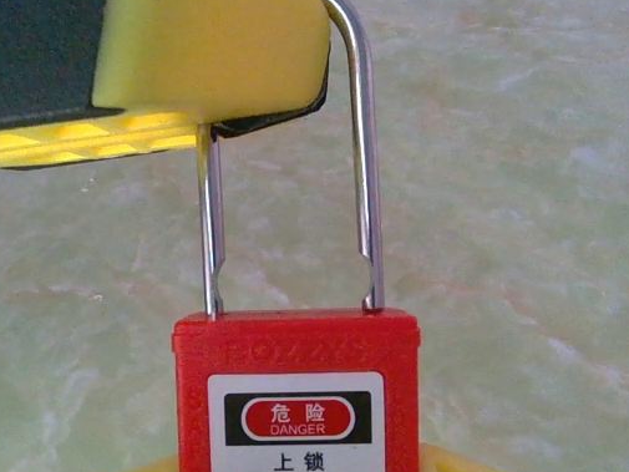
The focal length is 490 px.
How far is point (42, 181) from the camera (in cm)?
40.9
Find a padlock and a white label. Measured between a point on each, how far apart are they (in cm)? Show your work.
Padlock: pixel (297, 401), depth ≈ 7.4 cm
White label: pixel (297, 438), depth ≈ 7.3 cm
Difference across the image ≈ 0.6 cm
Depth difference = 7.4 − 7.3 = 0.1 cm
Straight-line distance = √(difference across the image² + depth difference²) = √(0.6² + 0.1²) = 0.6 cm
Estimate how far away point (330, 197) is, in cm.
33.2
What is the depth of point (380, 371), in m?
0.074
